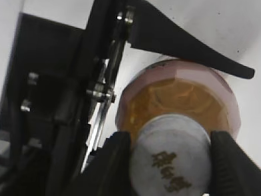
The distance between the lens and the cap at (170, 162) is 10.5cm.
